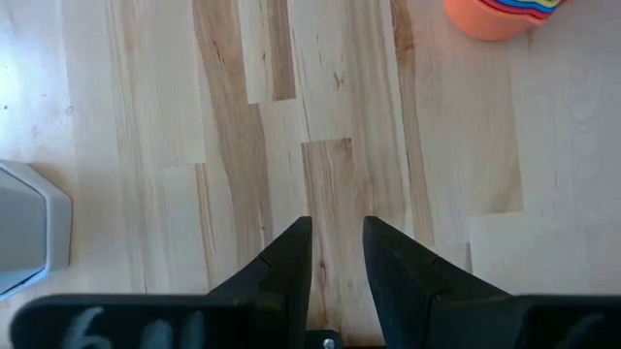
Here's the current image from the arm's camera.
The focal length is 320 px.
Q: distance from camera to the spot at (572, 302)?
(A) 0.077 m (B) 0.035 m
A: (B) 0.035 m
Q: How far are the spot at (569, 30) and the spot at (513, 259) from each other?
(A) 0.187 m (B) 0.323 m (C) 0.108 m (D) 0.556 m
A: (A) 0.187 m
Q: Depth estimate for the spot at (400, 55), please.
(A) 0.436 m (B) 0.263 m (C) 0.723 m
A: (B) 0.263 m
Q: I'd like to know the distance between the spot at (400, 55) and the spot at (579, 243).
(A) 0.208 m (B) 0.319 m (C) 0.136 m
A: (A) 0.208 m
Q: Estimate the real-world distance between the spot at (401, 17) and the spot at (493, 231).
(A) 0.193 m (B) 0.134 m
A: (A) 0.193 m
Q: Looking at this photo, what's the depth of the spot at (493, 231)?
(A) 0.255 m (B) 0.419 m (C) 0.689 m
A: (A) 0.255 m
